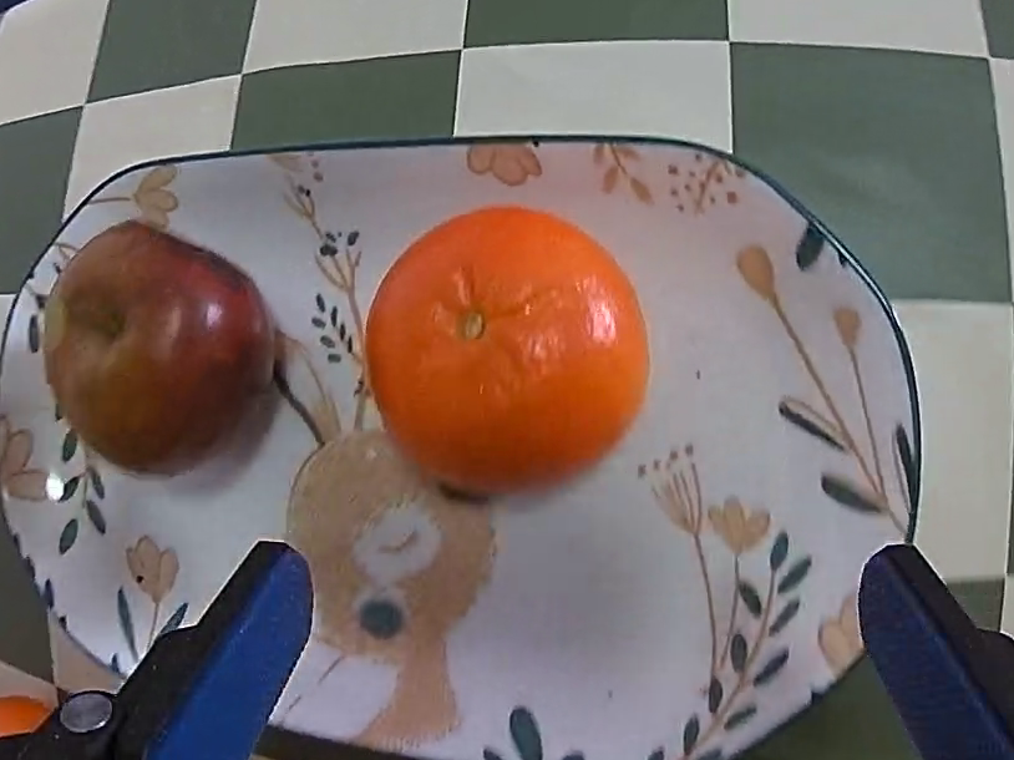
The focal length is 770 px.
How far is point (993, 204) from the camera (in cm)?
19.0
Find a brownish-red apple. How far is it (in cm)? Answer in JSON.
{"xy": [155, 332], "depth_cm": 15.6}
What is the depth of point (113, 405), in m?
0.16
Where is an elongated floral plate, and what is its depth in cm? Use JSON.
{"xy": [625, 624], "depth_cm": 18.5}
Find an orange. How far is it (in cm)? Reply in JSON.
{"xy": [508, 348], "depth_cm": 14.9}
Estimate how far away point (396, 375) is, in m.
0.16
